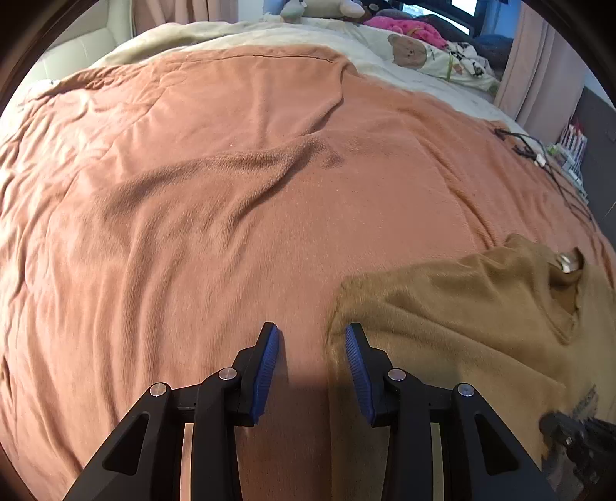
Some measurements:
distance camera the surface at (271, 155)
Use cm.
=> 15.1 cm
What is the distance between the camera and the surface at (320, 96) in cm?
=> 25.1 cm
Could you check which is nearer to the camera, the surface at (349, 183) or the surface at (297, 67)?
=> the surface at (349, 183)
